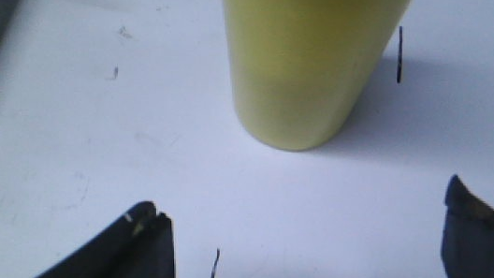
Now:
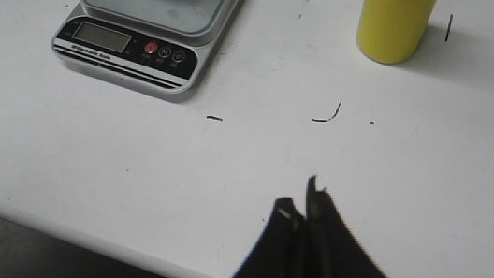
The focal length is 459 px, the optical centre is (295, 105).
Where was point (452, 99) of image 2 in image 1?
[427, 202]
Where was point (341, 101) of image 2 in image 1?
[219, 253]
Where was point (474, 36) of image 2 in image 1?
[442, 63]
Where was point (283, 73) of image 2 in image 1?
[91, 212]
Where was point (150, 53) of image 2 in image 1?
out of view
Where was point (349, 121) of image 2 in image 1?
out of view
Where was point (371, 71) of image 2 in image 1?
[272, 170]
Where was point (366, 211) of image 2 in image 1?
out of view
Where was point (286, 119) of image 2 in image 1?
out of view
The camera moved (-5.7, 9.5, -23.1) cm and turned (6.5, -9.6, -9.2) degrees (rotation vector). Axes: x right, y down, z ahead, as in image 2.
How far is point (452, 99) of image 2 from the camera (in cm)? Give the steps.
Same point in image 1: (427, 202)
Lens distortion: small
With the camera's turn undone = (427, 202) rotated by (-6.5, 9.6, 9.2) degrees = (498, 295)
Disparity in y = 295 - 99 = 196 px
Pixels from centre = 295 - 105 = 190 px
Depth = (focal length * move down - pixels from centre * move ahead) / disparity = (459 * 9.5 - 190 * (-23.1)) / 196 = (4360.5 - (-4389)) / 196 = 8749.5 / 196 = 44.6 cm
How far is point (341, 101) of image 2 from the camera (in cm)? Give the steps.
Same point in image 1: (219, 253)
Lens distortion: small
With the camera's turn undone = (219, 253) rotated by (-6.5, 9.6, 9.2) degrees = (267, 301)
Disparity in y = 301 - 101 = 200 px
Pixels from centre = 301 - 105 = 196 px
Depth = (focal length * move down - pixels from centre * move ahead) / disparity = (459 * 9.5 - 196 * (-23.1)) / 200 = (4360.5 - (-4527.6)) / 200 = 8888.1 / 200 = 44.4 cm
